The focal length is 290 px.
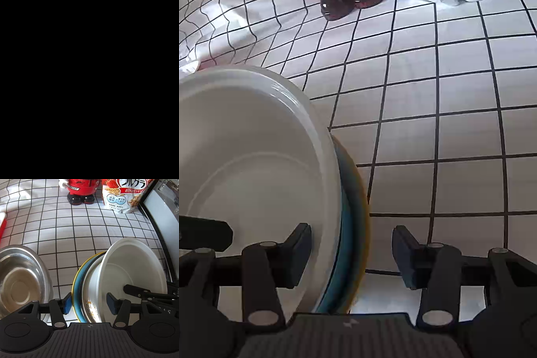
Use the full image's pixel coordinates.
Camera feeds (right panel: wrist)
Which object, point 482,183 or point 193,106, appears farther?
point 482,183

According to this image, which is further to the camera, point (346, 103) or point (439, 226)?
point (346, 103)

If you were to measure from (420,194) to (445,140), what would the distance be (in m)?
0.044

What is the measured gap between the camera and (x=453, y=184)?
0.620 ft

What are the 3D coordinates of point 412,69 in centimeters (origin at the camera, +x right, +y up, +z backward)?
(4.8, 9.6, -24.7)

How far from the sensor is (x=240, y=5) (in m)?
0.383

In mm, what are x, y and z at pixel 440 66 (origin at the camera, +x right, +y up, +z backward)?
(71, 96, -234)

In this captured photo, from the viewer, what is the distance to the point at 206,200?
15.9 cm

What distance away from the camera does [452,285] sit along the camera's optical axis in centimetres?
7.1

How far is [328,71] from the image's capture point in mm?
297

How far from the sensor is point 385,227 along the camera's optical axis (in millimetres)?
197

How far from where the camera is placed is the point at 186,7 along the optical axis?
1.380ft

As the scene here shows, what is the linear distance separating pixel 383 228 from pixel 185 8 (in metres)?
0.542

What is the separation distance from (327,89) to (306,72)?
0.050 m

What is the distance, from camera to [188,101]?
12.6cm

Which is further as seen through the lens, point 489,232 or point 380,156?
point 380,156

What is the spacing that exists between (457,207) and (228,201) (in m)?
0.140

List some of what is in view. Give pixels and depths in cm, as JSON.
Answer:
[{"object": "white bowl", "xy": [219, 164], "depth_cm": 15.7}]
